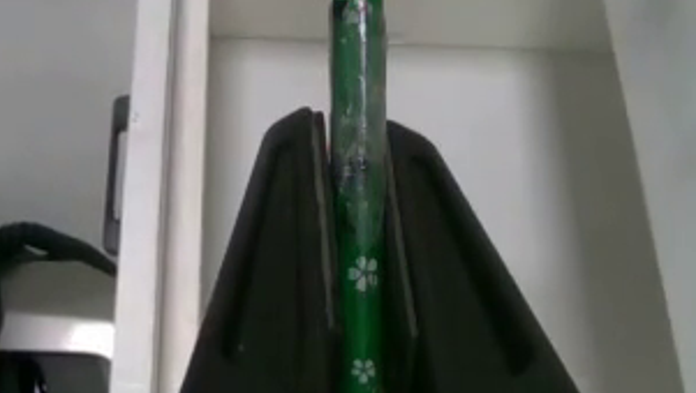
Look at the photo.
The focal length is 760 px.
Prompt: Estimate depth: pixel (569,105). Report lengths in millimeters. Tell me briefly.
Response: From the lens, pixel (569,105) is about 587 mm away.

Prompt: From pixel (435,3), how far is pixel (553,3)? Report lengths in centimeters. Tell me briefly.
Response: A straight line from pixel (435,3) to pixel (553,3) would be 8.3 cm long.

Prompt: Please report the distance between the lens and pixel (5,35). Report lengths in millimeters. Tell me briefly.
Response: Pixel (5,35) appears at a camera distance of 944 mm.

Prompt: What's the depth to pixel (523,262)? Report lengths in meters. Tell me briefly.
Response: Pixel (523,262) is at a depth of 0.537 m.

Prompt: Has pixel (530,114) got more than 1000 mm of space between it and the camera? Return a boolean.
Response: false

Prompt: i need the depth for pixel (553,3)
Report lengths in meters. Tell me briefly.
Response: Measured from the camera, pixel (553,3) is 0.536 m away.

